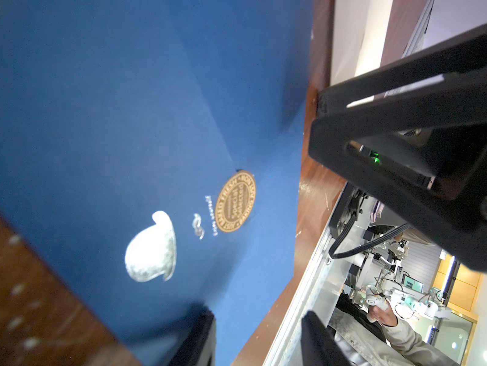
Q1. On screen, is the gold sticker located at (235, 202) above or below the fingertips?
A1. above

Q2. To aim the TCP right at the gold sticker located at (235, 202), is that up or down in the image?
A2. up

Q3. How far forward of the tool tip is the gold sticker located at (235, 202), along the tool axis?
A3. approximately 18 millimetres

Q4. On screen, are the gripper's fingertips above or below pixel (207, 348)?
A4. above

